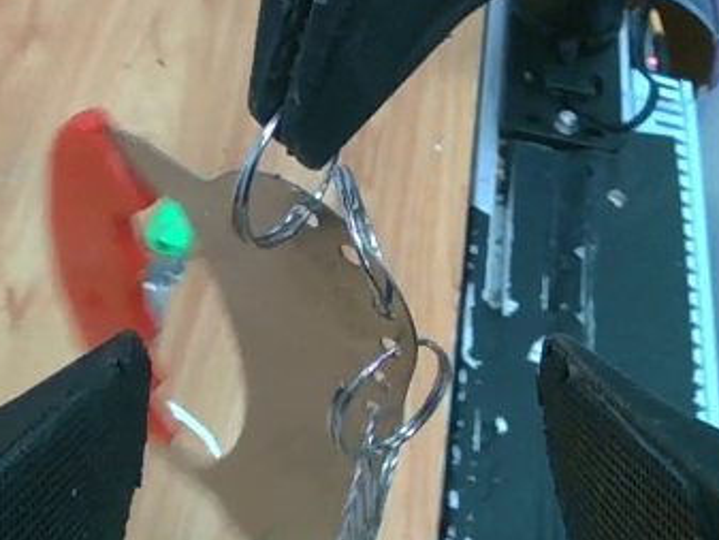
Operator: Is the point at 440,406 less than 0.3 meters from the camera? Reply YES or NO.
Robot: NO
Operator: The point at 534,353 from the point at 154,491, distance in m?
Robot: 0.189
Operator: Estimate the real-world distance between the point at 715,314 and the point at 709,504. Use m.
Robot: 0.426
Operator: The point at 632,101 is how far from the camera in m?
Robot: 0.540
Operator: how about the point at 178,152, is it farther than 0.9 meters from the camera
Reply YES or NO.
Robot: NO
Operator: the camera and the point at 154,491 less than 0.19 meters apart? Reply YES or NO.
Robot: NO
